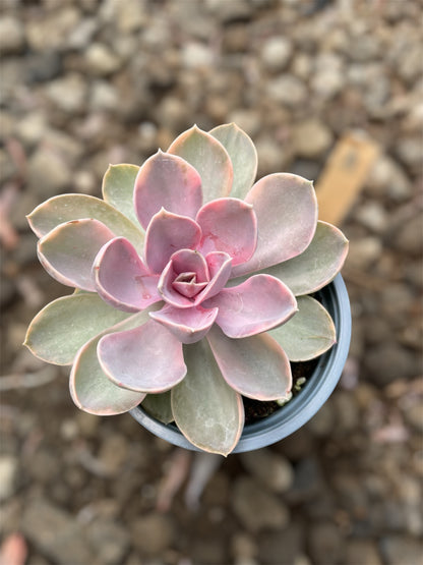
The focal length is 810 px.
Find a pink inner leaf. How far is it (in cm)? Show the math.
Location: (253, 306)
Opposite edges: (204, 306), (294, 296)
Span in pixels = √((294 - 204)² + (306 - 296)²) = 91 px
Physical span ≈ 3.5 cm
Distance from the camera = focal length × physical span / span in pixels = 810 × 3.5 / 91 = 31.2 cm
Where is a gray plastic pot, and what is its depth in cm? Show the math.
Location: (299, 401)
Opposite edges: (193, 450), (350, 338)
Span in pixels = √((350 - 193)² + (450 - 338)²) = 193 px
Physical span ≈ 8.4 cm
Distance from the camera = focal length × physical span / span in pixels = 810 × 8.4 / 193 = 35.3 cm
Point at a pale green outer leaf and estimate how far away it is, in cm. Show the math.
Location: (310, 263)
Opposite edges: (227, 285), (348, 242)
Span in pixels = √((348 - 227)² + (285 - 242)²) = 128 px
Physical span ≈ 5.3 cm
Distance from the camera = focal length × physical span / span in pixels = 810 × 5.3 / 128 = 33.5 cm
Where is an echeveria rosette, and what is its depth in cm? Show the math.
Location: (187, 286)
Opposite edges: (71, 372), (312, 198)
Span in pixels = √((312 - 71)² + (372 - 198)²) = 297 px
Physical span ≈ 11.9 cm
Distance from the camera = focal length × physical span / span in pixels = 810 × 11.9 / 297 = 32.5 cm
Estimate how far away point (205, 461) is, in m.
0.53
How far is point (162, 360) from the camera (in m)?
0.32
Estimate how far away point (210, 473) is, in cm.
53.5
